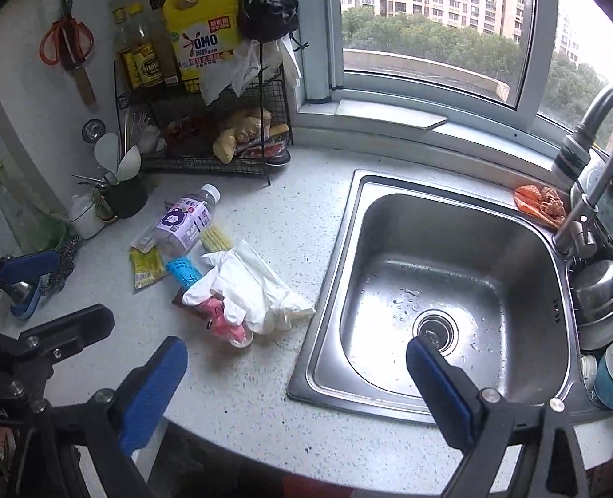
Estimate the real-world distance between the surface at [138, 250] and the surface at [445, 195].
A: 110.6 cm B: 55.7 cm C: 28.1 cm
B: 55.7 cm
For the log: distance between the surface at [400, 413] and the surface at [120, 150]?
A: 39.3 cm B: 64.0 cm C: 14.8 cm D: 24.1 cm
B: 64.0 cm
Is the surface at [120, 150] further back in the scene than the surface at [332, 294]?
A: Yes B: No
A: Yes
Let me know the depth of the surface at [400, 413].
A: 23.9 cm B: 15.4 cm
A: 23.9 cm
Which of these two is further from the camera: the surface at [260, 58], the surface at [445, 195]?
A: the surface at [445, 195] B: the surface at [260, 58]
A: the surface at [445, 195]
